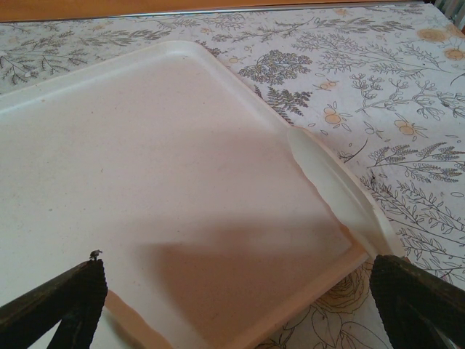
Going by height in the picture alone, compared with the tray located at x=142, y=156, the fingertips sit lower.
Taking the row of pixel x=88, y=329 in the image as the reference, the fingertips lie above it.
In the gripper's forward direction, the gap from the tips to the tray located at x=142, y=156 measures 12.3 centimetres.
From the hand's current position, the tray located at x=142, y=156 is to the left.
